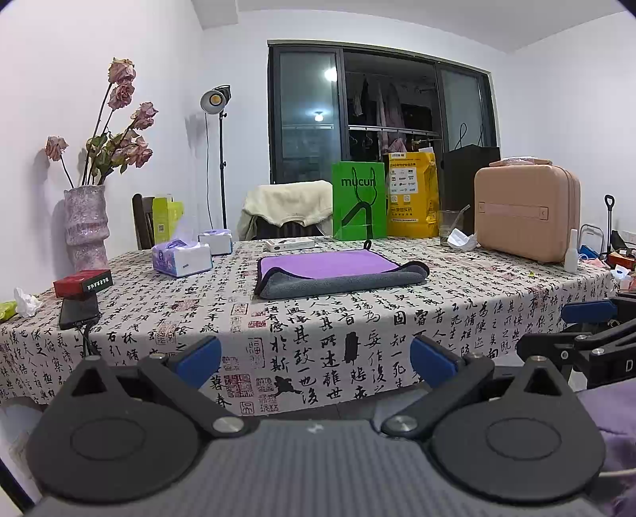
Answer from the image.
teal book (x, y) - Not in view.
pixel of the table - [437, 318]
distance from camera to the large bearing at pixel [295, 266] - Not visible.
